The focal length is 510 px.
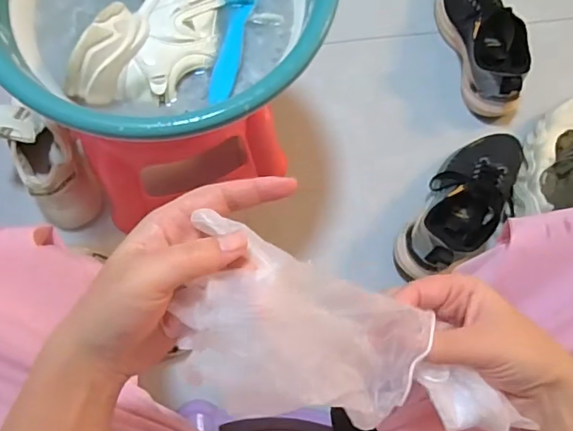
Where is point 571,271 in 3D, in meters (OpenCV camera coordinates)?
(0.216, 0.042, 0.393)

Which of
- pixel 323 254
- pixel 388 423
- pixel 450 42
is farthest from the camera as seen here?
pixel 450 42

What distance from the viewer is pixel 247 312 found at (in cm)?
25.4

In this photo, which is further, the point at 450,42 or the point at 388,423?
the point at 450,42

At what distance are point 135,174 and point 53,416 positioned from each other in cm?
42.8

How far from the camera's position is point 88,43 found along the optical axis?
50.1 cm

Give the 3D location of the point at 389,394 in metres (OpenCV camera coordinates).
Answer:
(0.059, 0.103, 0.296)

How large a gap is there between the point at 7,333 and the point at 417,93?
30.12 inches

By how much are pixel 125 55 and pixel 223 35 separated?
4.50 inches

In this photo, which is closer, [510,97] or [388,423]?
[388,423]

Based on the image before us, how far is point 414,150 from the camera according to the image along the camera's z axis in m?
0.879

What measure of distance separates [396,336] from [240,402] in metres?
0.097

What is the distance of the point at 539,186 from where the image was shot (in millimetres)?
786

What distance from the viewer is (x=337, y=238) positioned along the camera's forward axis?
2.611ft

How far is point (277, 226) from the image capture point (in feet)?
2.637

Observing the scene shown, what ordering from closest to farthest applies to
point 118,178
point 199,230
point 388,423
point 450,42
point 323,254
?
point 199,230 → point 388,423 → point 118,178 → point 323,254 → point 450,42

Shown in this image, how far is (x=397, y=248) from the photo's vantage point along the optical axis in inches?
31.22

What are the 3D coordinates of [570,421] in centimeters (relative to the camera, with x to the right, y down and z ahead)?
(16.6, 12.1, 30.4)

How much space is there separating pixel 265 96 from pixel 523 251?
256mm

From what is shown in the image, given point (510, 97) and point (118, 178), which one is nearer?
point (118, 178)

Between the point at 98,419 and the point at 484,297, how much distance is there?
9.44 inches

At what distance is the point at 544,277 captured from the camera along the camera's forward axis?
1.314 ft

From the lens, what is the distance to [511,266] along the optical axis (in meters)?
0.414
